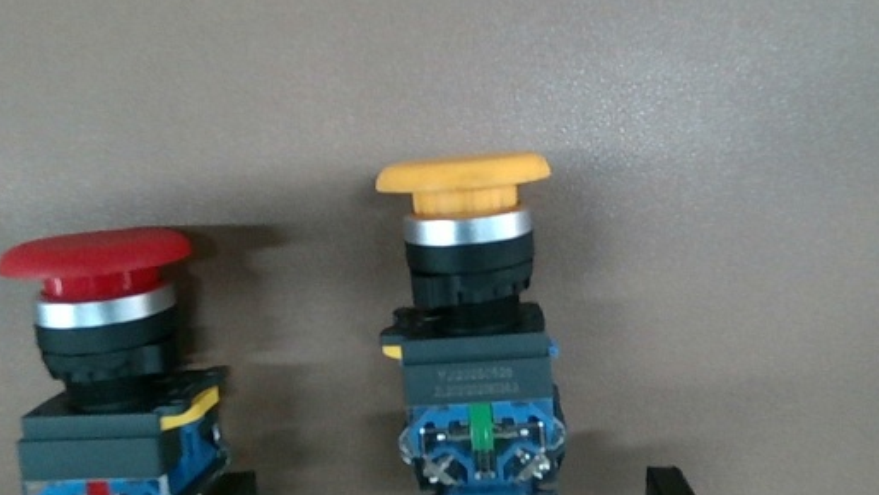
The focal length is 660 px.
Sweeping across the picture rightward, which of the yellow cap at pixel (451, 186) or the red-capped button at pixel (94, 265) gets touched first?
Answer:
The red-capped button
Were this image turned on its side counterclockwise, would the yellow cap at pixel (451, 186) be shown below or above the red-capped button at pixel (94, 265)?
Answer:
Above
